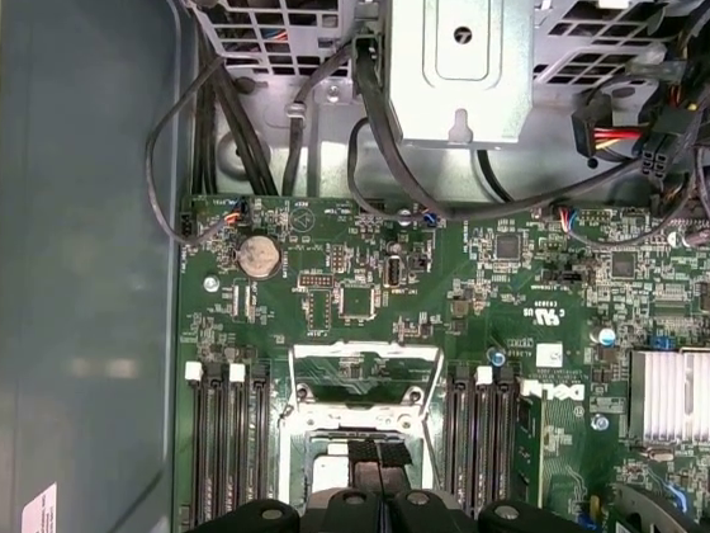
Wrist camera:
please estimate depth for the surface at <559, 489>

I'd say 252 mm.

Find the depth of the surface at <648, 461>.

Roughly 253 mm from the viewpoint.

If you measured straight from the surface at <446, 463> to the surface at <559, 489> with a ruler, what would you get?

Roughly 59 mm in a straight line.

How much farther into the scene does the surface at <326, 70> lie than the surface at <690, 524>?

The surface at <326, 70> sits 43 mm further back.

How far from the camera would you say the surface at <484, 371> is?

Its depth is about 233 mm.

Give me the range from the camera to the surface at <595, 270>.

The surface at <595, 270> sits about 251 mm away.

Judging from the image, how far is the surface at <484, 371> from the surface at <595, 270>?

roughly 77 mm

